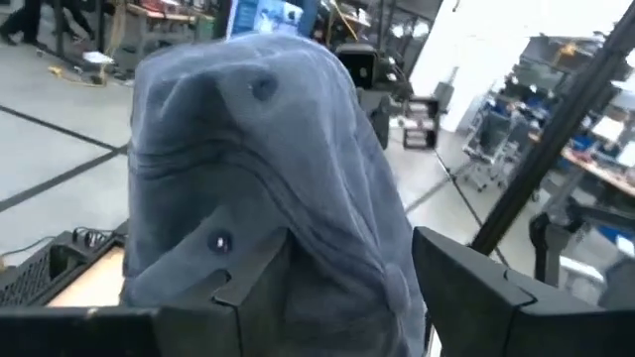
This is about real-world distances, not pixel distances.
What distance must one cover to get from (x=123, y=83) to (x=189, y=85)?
470.5 centimetres

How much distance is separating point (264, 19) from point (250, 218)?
3.669 feet

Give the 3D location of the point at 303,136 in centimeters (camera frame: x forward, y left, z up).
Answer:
(10.0, 0.5, 1.4)

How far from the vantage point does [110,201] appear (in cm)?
210.5

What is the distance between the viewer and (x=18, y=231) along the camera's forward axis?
1.688 m

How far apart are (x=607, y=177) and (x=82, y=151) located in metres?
5.148

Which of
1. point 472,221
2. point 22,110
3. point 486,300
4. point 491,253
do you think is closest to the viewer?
point 486,300

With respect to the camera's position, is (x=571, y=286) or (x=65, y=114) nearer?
(x=571, y=286)

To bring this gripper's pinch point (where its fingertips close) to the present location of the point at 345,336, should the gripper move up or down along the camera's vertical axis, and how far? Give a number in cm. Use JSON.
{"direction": "down", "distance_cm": 3.4}

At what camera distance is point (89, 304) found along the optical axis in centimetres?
57.7

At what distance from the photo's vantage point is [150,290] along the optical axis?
10.4cm

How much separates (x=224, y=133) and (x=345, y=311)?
2.80 inches

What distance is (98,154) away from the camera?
2.530 m

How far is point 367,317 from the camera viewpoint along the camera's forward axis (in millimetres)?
108

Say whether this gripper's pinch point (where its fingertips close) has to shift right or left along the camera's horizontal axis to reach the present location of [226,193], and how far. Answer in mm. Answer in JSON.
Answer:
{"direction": "left", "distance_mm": 42}

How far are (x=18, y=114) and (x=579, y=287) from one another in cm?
412.7

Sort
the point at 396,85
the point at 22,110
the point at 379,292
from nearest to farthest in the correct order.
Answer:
1. the point at 379,292
2. the point at 396,85
3. the point at 22,110

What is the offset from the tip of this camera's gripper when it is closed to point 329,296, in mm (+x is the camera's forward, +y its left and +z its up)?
(-3, 7, -19)

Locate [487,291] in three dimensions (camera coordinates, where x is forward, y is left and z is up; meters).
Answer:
(0.066, -0.034, -0.022)

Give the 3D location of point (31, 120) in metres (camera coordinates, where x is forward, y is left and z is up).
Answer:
(2.615, 2.374, 0.505)

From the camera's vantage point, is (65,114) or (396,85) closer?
(396,85)

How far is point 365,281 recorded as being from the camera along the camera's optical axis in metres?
0.106

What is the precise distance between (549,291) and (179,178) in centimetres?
10.7

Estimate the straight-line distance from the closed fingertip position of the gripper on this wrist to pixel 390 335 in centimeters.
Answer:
3.8

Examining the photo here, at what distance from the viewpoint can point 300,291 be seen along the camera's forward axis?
0.106 metres

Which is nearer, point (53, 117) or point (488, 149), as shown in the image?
point (53, 117)

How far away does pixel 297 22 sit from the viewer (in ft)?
4.363
